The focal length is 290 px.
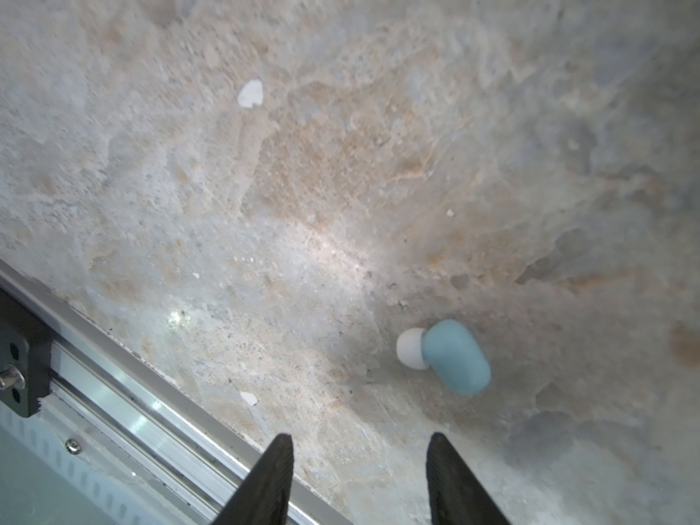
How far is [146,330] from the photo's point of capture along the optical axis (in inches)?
5.47

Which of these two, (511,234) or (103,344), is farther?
(103,344)

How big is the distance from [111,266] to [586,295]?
0.180m

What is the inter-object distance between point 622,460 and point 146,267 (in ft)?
0.604

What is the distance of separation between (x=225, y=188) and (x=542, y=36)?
97 millimetres

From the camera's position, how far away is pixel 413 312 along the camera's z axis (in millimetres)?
94

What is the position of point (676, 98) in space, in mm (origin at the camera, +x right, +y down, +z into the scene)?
(69, -33, 64)

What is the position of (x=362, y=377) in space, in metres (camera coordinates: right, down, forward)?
(0.004, 0.041, 0.107)

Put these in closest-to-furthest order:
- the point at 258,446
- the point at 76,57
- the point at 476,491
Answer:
1. the point at 476,491
2. the point at 76,57
3. the point at 258,446

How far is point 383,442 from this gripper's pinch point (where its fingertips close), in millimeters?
26

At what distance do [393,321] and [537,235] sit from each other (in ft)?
0.157

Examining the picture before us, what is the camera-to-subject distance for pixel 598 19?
0.215ft

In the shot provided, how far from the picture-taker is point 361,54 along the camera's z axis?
0.082 metres

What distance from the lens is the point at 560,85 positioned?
7.0cm

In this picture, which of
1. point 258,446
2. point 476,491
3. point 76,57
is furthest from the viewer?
point 258,446

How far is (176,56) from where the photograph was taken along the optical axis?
0.325ft

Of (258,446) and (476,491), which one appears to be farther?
(258,446)

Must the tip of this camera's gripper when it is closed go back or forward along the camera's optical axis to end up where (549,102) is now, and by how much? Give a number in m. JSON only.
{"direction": "back", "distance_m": 0.019}

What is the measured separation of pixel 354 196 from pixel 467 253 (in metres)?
0.037

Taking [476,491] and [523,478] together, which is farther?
[523,478]

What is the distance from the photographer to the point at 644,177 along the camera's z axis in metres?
0.069

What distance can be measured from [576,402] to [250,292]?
0.114 meters

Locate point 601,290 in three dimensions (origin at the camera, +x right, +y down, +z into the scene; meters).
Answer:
(0.067, 0.007, 0.077)

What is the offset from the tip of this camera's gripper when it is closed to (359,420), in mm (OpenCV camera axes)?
(3, 2, 22)

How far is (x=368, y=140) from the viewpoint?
86mm

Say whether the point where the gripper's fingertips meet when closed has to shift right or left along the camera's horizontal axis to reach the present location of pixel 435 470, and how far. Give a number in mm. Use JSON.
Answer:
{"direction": "right", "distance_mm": 24}

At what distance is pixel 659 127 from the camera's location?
0.066 metres
